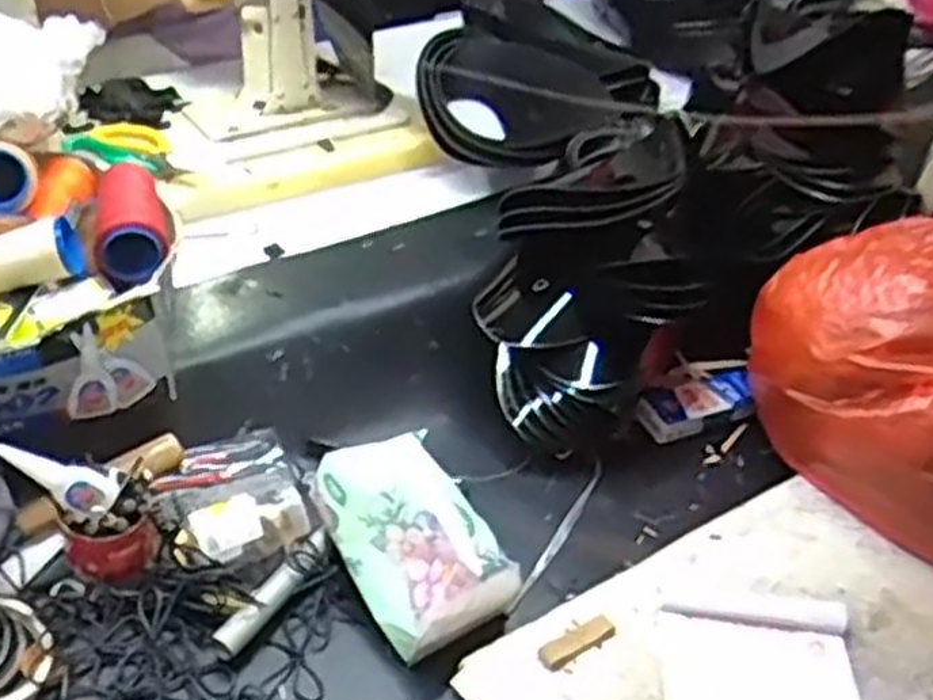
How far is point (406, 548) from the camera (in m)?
0.700
